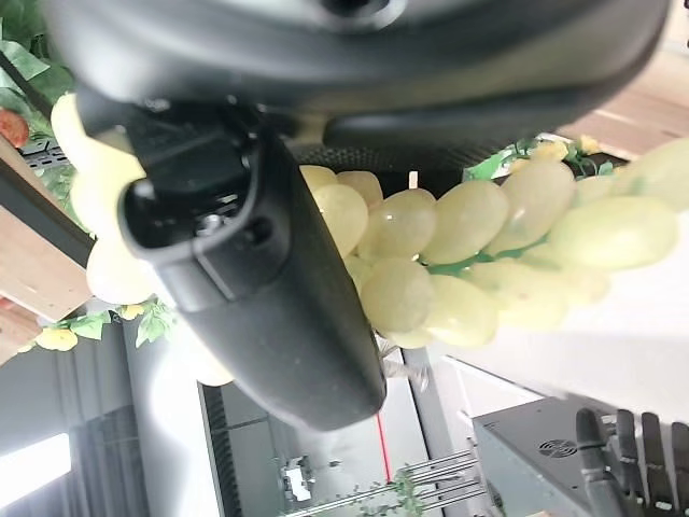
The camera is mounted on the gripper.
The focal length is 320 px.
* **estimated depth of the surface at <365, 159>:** 8 centimeters
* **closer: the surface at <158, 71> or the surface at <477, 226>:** The surface at <158, 71>
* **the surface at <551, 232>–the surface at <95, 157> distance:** 12 centimeters
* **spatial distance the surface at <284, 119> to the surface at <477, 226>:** 7 centimeters
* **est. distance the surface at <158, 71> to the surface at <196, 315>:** 4 centimeters
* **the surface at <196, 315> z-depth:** 6 centimeters
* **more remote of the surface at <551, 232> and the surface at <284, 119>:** The surface at <551, 232>
